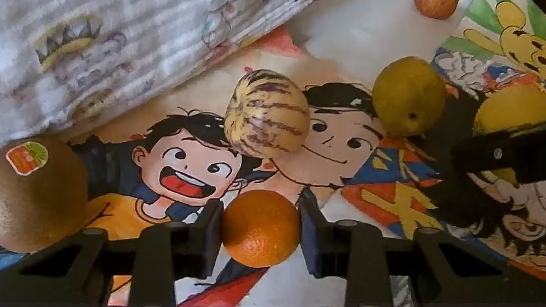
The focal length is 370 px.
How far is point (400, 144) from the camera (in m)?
0.251
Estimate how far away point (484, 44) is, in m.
0.403
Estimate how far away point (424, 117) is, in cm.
23.1
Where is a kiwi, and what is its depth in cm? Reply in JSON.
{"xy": [32, 182], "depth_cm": 14.9}
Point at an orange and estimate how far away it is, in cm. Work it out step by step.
Location: (261, 228)
Opposite edges: (260, 190), (260, 267)
Size in pixels = 267 − 190 = 77 px
Actual size ≈ 3.0 cm
Distance = focal length × actual size / size in pixels = 370 × 3.0 / 77 = 14.4 cm
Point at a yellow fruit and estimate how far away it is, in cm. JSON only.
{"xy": [409, 94], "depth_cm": 22.9}
